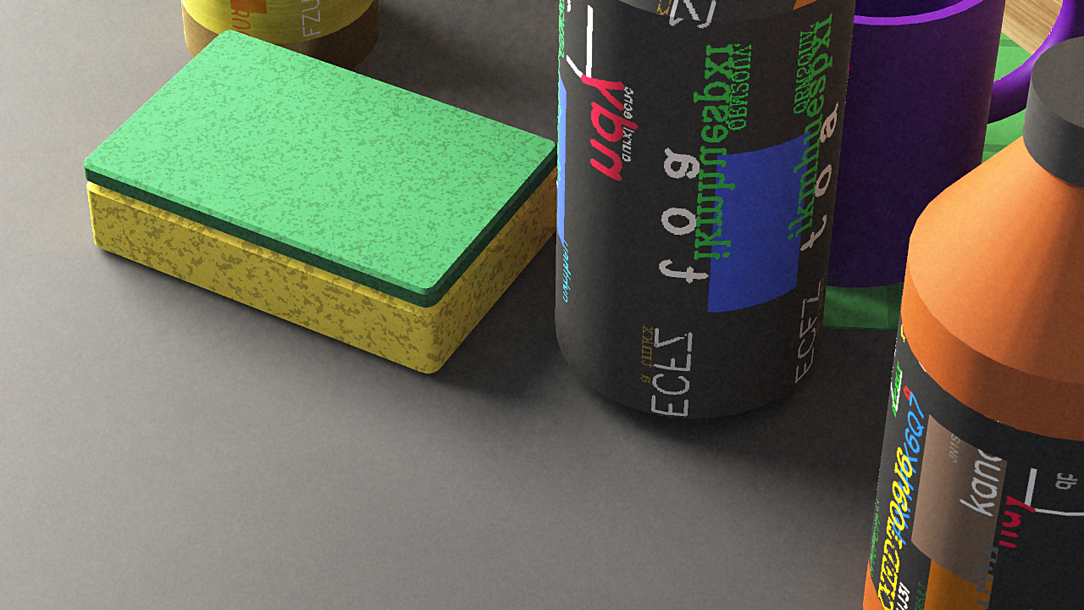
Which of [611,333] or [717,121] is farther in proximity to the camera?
[611,333]

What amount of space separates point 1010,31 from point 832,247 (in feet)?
0.39

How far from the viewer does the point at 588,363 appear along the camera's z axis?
0.62 metres

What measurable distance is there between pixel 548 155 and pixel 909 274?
16.0 centimetres

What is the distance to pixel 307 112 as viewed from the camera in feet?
2.19

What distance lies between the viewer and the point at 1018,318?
494 millimetres

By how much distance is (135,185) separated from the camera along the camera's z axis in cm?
64.7

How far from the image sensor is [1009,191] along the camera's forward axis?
19.59 inches

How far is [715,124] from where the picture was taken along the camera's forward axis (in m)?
0.56

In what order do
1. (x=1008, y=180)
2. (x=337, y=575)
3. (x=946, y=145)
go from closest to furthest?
(x=1008, y=180) → (x=337, y=575) → (x=946, y=145)

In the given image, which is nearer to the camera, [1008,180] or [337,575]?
[1008,180]

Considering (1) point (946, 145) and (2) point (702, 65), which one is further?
(1) point (946, 145)

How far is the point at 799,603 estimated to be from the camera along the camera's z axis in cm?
58.5

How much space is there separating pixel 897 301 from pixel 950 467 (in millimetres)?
142

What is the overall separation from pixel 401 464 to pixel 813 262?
0.10 m

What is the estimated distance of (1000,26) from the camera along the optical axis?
0.64 metres

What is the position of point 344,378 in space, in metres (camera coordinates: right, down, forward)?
(-0.047, 0.017, 0.637)

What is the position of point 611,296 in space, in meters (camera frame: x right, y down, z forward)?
(0.015, -0.002, 0.602)

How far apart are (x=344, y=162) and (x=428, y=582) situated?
0.385 ft

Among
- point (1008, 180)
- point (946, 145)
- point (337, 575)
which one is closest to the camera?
point (1008, 180)

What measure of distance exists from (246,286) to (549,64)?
12.5 centimetres

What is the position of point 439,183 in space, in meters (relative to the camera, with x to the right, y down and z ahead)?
(-0.025, -0.029, 0.647)

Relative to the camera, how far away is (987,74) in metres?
0.64
